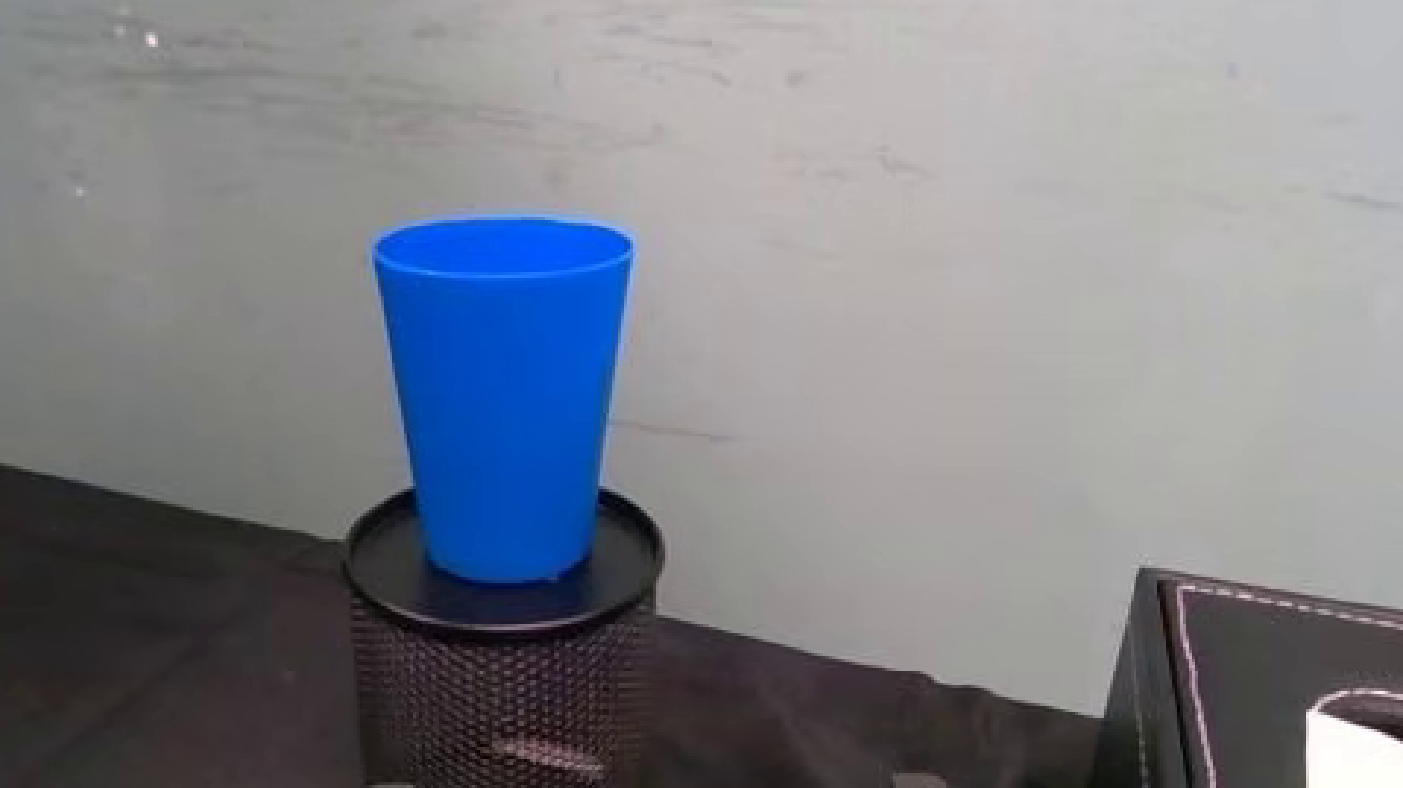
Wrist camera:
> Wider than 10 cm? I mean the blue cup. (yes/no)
no
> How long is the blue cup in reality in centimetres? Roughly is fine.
9 cm
